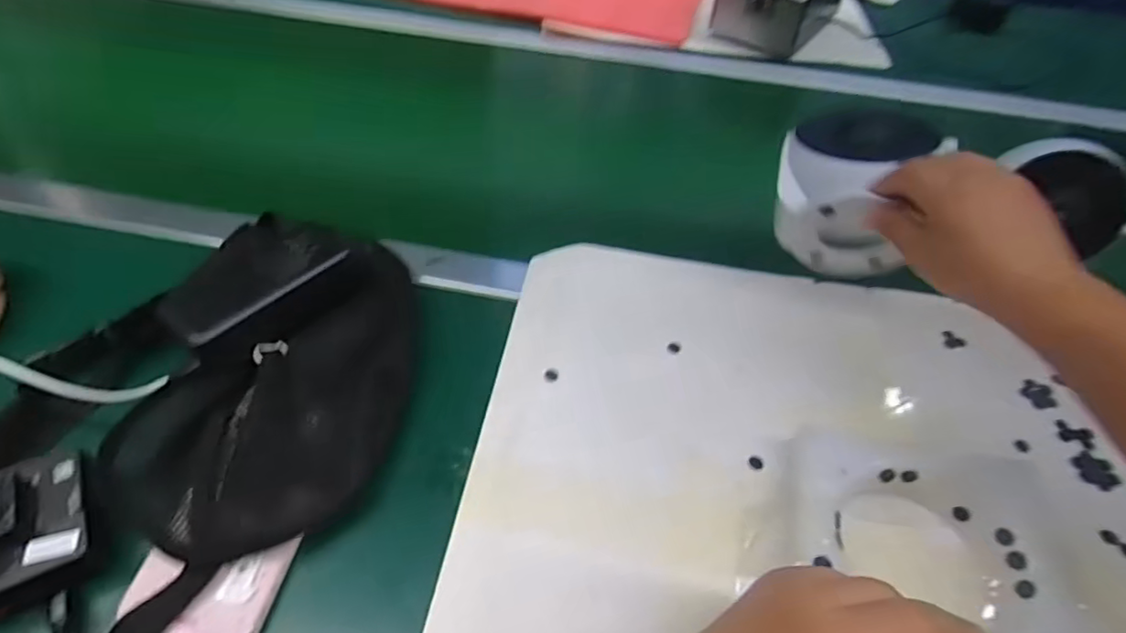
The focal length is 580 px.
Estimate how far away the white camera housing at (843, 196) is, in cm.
42.5
